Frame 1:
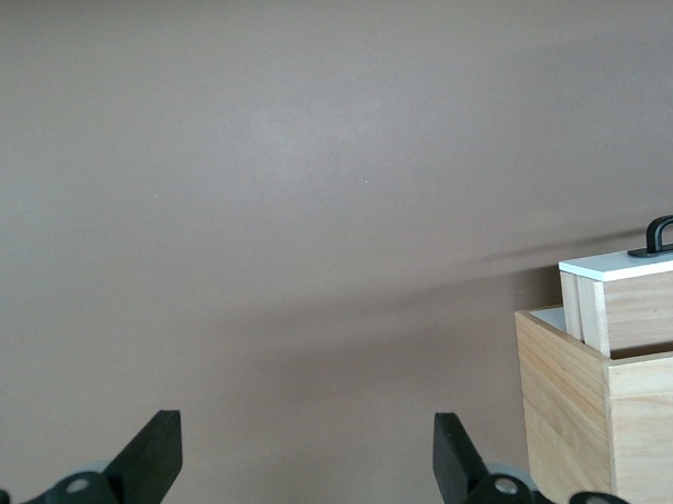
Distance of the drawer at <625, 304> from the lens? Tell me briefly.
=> Roughly 44.7 cm from the viewpoint.
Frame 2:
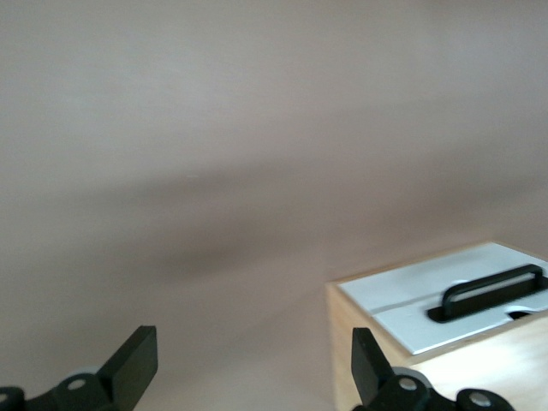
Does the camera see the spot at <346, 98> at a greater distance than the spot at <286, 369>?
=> Nope
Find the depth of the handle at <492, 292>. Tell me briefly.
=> It's roughly 43.0 cm from the lens.
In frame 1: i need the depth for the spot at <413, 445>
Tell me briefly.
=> It's about 60.6 cm away.
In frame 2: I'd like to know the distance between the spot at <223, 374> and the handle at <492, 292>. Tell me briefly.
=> My estimate is 40.4 cm.
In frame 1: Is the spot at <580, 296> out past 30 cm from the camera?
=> Yep
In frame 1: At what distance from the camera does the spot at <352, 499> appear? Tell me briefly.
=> It's 61.5 cm away.
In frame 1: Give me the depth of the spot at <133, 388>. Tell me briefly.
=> That's 59.1 cm.
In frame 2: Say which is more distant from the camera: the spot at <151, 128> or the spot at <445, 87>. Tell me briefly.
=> The spot at <445, 87> is further away.
